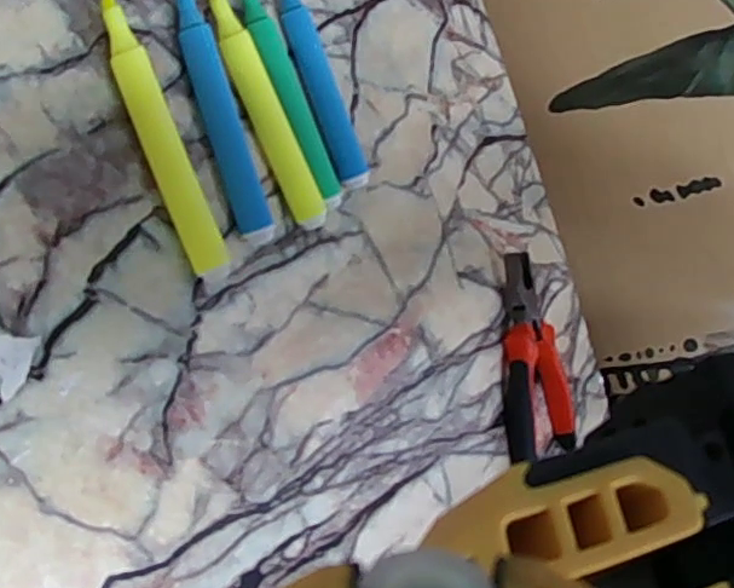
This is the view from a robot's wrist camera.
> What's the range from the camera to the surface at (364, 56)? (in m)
Approximately 0.464 metres
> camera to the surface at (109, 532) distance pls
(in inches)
Approximately 10.5 inches
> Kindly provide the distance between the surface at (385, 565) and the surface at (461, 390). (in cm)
Approximately 41.4 centimetres
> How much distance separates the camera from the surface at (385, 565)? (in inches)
Approximately 3.2 inches
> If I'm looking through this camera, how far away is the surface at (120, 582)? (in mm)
Approximately 266 millimetres
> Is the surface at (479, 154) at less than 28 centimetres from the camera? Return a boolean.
False
